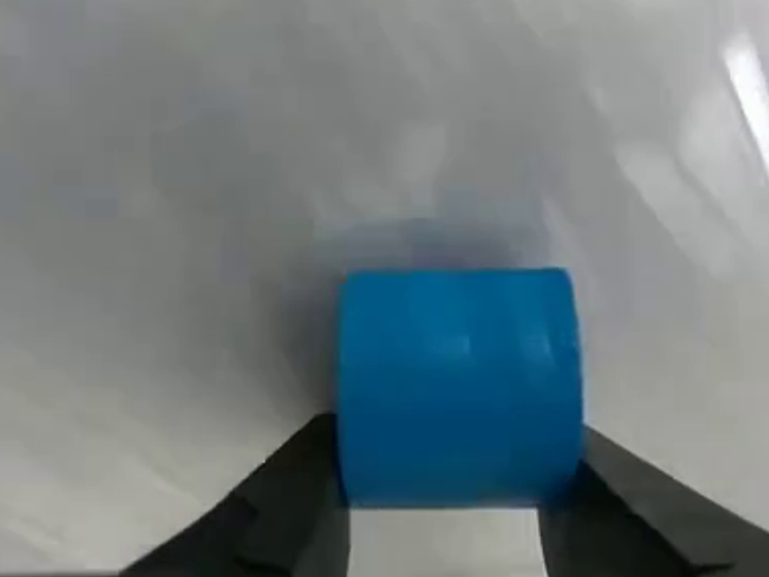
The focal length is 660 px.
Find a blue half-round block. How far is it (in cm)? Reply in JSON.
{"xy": [457, 406], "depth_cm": 7.9}
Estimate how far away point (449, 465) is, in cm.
8.2
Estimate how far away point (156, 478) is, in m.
0.124
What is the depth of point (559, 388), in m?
0.078
